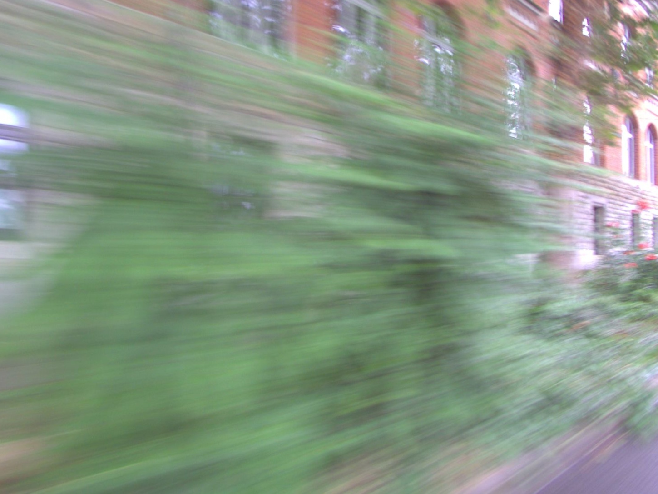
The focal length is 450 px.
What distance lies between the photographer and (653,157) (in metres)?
21.4

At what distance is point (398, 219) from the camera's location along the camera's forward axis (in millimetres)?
2842

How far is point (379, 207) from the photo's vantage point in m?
2.69

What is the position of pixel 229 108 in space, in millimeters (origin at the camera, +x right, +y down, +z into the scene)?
(-297, -399, 1350)

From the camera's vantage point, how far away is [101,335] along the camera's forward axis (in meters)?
1.05

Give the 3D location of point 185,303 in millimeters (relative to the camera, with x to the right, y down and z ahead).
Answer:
(-577, 216, 1834)

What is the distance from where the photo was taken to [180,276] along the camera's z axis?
67.7 inches

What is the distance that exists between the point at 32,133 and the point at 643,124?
24.4m

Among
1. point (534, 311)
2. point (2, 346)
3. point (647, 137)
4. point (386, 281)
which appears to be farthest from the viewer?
point (647, 137)

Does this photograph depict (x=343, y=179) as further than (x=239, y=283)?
Yes

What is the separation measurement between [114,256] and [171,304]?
270mm

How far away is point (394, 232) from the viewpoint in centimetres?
288

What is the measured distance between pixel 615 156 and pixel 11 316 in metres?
21.1

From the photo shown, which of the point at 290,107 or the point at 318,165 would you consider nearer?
the point at 290,107

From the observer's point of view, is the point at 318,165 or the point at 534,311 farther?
the point at 534,311

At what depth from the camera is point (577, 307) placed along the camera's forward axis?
6.07 m

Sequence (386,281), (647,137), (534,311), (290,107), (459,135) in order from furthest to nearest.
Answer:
(647,137), (534,311), (386,281), (459,135), (290,107)

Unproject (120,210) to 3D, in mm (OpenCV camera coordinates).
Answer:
(-2991, -511, 6545)

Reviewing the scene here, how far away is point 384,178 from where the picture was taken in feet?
8.40

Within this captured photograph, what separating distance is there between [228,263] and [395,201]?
121cm

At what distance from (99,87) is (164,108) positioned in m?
0.32

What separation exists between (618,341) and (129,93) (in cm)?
757

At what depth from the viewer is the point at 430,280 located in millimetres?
2736
